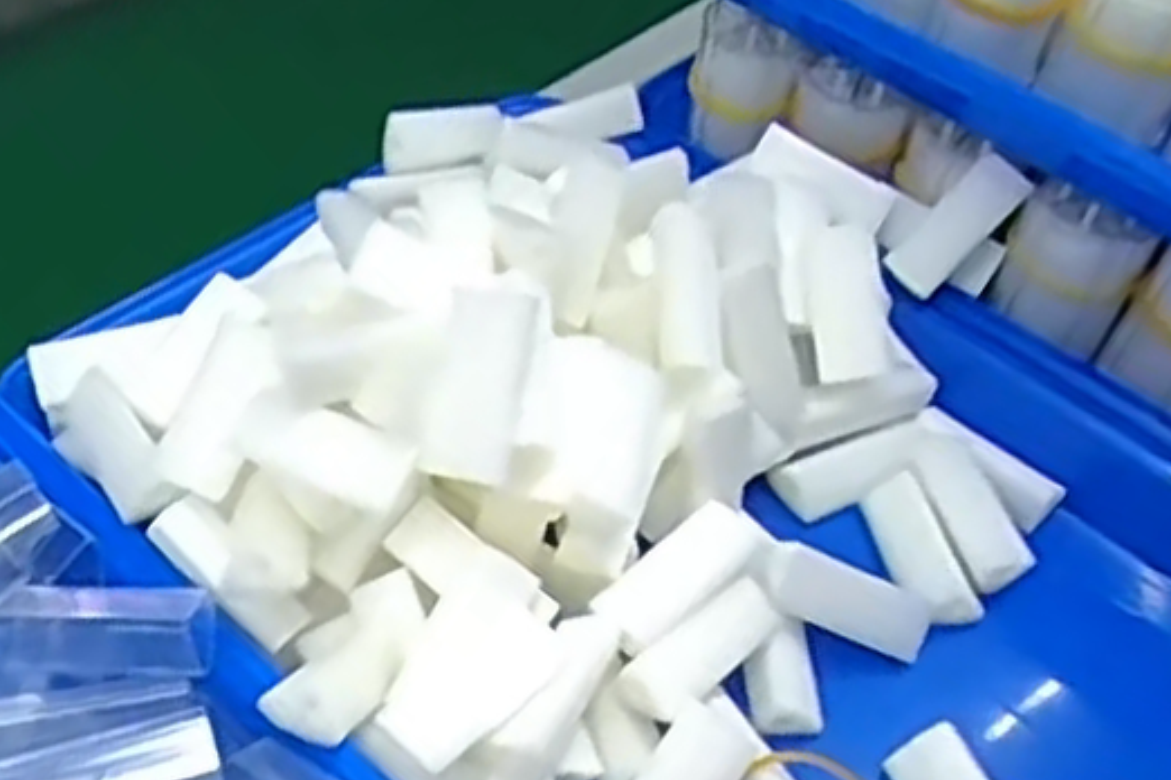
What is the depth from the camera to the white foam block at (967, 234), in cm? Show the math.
Edge pixels: (1023, 175), (911, 293)
True size across the view: about 5.2 cm
Apparent size = sqrt((1023 - 911)^2 + (293 - 175)^2) = 163 px
Focal length: about 1430 px
Distance from the camera = focal length * true size / apparent size = 1430 * 5.2 / 163 = 45.6 cm
